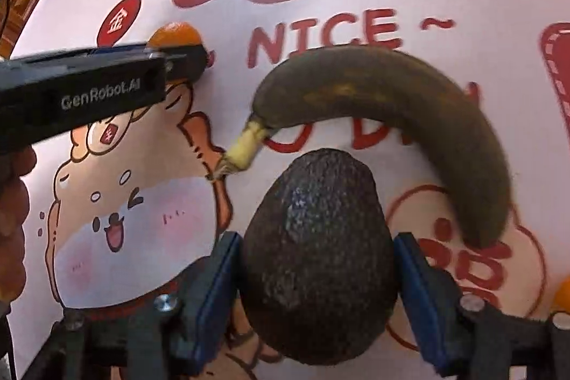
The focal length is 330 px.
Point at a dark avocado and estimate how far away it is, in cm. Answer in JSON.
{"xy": [321, 283], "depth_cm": 8.8}
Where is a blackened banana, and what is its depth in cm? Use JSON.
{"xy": [380, 84], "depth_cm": 13.7}
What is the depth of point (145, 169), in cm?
18.5
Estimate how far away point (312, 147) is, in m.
0.16
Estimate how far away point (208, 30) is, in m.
0.21
